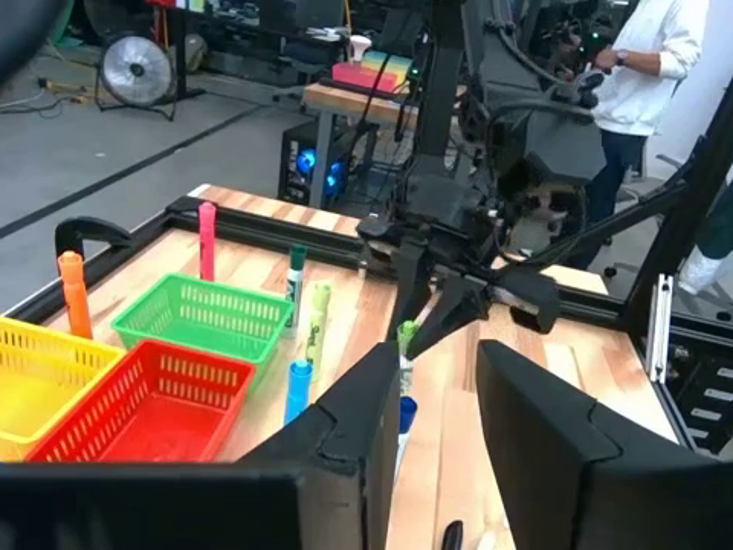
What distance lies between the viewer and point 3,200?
2.483 m

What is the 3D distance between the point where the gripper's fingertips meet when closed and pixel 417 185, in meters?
0.288

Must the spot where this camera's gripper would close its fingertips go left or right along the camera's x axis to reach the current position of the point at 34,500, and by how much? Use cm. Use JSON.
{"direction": "left", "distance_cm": 4.1}

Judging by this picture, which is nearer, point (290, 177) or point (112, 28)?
point (290, 177)

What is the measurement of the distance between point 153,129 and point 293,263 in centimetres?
363.9

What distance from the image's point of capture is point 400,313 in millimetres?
409

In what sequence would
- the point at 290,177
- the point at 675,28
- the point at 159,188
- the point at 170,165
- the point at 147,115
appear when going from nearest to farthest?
1. the point at 675,28
2. the point at 290,177
3. the point at 159,188
4. the point at 170,165
5. the point at 147,115

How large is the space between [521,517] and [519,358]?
0.028 metres

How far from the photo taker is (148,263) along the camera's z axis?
69.5 cm

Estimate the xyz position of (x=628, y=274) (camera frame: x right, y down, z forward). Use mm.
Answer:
(1473, -5, 2683)

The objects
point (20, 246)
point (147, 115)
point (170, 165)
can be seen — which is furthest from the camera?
point (147, 115)

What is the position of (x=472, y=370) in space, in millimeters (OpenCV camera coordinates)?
(130, 117, 597)

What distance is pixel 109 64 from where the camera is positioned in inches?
148.19

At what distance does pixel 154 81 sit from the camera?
3.869 m

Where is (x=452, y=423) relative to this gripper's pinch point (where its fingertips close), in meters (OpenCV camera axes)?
(0.074, 0.137, 0.407)

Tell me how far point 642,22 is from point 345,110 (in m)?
1.147

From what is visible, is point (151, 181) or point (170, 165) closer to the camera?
point (151, 181)

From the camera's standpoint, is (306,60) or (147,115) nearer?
(147,115)

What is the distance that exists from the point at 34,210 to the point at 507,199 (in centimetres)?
268.5

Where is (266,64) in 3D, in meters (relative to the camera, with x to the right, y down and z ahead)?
(-0.962, -2.034, 4.859)

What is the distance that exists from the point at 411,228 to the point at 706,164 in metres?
0.442

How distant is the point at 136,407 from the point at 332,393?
0.451 m

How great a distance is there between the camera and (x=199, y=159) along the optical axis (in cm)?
333.5

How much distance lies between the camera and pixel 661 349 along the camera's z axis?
25.46 inches

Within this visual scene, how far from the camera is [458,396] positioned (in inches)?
21.83

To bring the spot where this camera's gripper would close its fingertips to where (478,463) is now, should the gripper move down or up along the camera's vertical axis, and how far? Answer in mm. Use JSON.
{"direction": "down", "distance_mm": 165}

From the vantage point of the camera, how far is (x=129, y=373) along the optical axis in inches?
17.73
